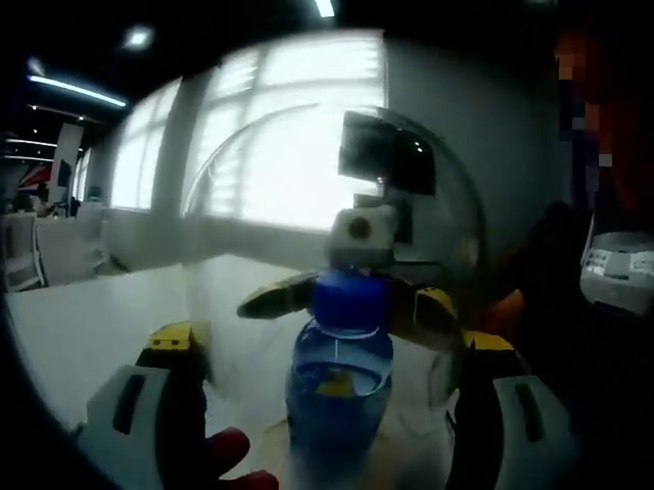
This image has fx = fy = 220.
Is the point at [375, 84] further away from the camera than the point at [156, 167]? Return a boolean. false
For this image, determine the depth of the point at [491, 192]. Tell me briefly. Close to 1.1 metres.
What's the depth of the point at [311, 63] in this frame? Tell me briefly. Close to 1.4 metres.
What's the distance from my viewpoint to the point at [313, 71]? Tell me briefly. I'd say 1.4 metres.
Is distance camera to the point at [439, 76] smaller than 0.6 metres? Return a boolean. false
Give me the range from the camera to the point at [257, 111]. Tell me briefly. It's about 1.5 metres away.
